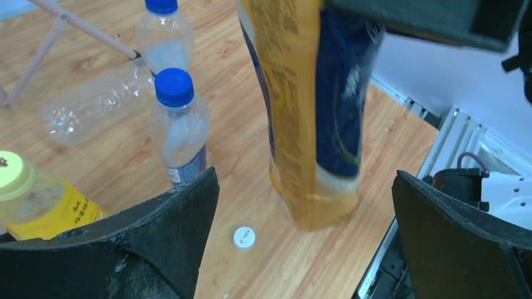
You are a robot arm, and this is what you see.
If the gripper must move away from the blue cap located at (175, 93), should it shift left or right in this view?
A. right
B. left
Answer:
A
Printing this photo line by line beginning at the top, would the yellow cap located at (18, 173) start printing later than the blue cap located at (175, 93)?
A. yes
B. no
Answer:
A
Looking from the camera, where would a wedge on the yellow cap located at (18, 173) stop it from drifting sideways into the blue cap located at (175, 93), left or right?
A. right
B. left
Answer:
A
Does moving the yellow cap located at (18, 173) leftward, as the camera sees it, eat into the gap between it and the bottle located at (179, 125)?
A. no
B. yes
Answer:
A
